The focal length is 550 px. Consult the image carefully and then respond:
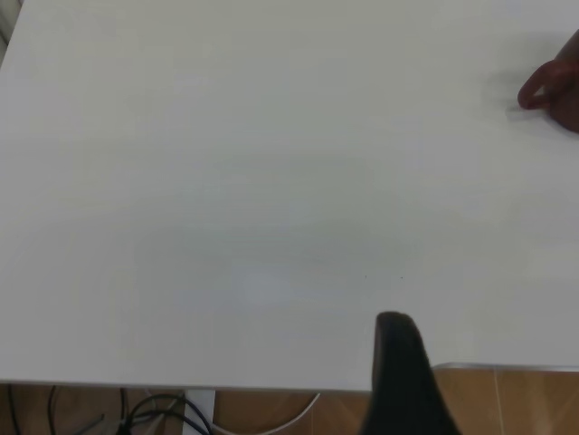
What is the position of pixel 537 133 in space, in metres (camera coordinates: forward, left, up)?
(0.566, -0.245, 0.092)

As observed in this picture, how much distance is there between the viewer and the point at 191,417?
4.086ft

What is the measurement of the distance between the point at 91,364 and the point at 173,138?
233mm

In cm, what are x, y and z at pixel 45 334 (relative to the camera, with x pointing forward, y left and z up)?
(48.5, 21.7, -9.6)

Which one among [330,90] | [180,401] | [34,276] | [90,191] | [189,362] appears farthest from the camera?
[180,401]

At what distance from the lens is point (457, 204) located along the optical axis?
0.53 meters

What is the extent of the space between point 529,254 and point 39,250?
0.45m

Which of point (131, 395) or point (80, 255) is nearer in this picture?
point (80, 255)

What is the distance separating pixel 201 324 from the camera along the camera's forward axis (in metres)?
0.49

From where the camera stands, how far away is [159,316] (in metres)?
0.49

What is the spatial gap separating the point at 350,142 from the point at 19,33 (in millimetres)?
393

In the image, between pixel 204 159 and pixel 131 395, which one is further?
pixel 131 395

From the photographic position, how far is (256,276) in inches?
19.90

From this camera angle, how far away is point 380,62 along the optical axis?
60.6 cm

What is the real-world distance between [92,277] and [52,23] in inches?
12.50

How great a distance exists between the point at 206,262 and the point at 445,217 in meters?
0.23

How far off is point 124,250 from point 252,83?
0.22m

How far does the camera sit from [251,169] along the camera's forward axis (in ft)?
1.81

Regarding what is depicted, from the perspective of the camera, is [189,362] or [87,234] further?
[87,234]

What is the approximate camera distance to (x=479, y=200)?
53.6 centimetres

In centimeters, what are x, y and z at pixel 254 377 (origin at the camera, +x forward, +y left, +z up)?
(46.8, 3.5, -12.9)

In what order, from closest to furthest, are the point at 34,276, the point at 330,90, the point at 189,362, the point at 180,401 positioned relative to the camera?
1. the point at 189,362
2. the point at 34,276
3. the point at 330,90
4. the point at 180,401

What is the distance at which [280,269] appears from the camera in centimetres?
50.8
